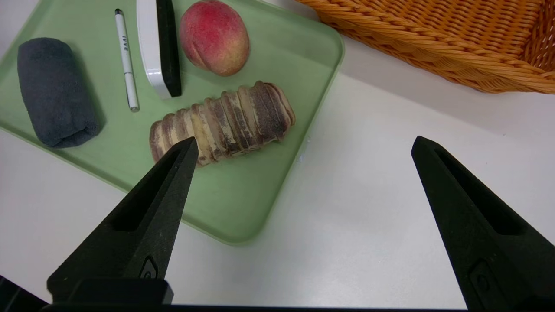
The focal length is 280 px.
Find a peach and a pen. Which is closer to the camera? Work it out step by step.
Peach: pixel (213, 29), depth ≈ 26.7 cm
Pen: pixel (120, 22), depth ≈ 34.8 cm
Depths: 26.7 < 34.8
Answer: peach
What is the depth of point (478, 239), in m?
0.07
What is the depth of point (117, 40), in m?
0.35
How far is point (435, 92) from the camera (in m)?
0.32
